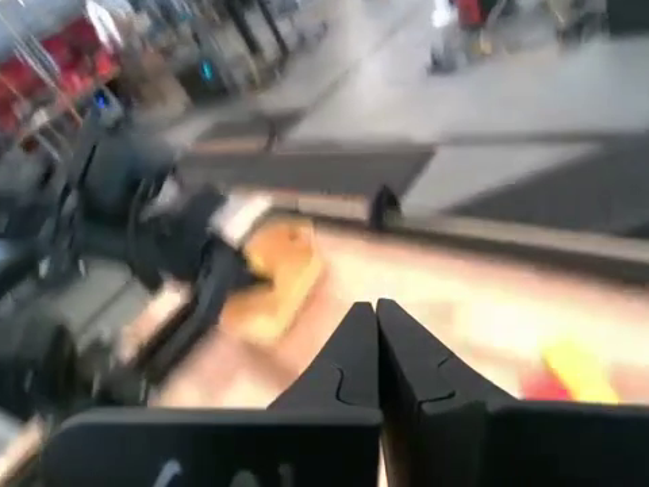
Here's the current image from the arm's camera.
Is pixel <560, 43> further back in the scene than pixel <499, 244>?
yes

How much farther from the viewer is pixel <638, 275> than pixel <560, 387>?
46 mm.

Distance, pixel <357, 225> to pixel <222, 452>?
Best guess: 557 mm.

